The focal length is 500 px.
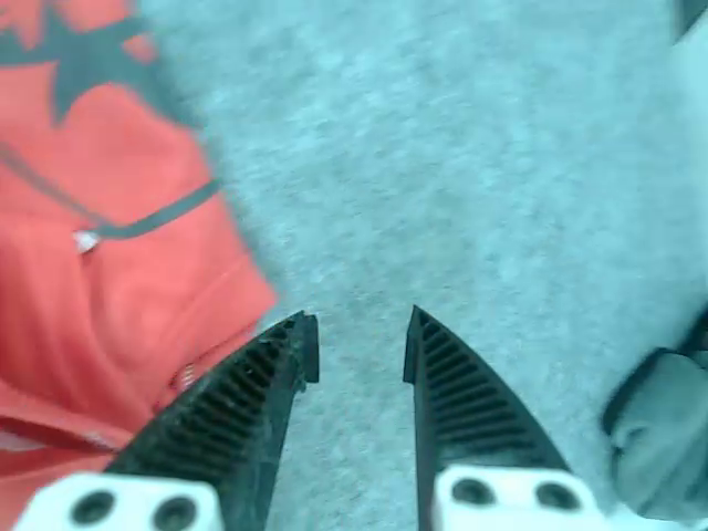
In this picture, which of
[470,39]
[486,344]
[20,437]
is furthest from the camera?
[486,344]

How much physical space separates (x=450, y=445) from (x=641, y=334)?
319 millimetres

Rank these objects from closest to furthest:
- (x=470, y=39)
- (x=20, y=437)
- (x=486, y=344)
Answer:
(x=20, y=437), (x=470, y=39), (x=486, y=344)

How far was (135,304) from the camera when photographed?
16.4cm

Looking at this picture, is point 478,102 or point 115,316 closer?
point 115,316

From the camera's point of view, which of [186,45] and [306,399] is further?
[306,399]

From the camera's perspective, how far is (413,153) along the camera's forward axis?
222 mm

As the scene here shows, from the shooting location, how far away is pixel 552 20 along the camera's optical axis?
9.23 inches

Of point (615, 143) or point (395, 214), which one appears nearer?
point (395, 214)

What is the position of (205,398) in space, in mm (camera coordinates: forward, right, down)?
(98, -28, 27)

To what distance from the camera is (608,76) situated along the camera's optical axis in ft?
0.86

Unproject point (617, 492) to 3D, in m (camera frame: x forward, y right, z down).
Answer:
(0.364, 0.196, 0.169)

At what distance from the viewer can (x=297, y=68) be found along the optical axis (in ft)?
0.61

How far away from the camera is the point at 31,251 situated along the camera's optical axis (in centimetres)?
14.5

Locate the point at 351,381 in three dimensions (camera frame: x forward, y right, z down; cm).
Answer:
(23.7, 0.2, 5.8)

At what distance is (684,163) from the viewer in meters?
0.33

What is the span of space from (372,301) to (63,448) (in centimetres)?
13.1

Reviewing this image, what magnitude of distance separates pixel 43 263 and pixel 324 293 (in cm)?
10.6

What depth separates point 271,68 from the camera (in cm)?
18.0

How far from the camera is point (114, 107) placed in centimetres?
15.4

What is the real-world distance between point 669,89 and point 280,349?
0.30m

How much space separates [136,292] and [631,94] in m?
0.27

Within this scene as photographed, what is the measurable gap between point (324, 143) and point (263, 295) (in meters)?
0.06
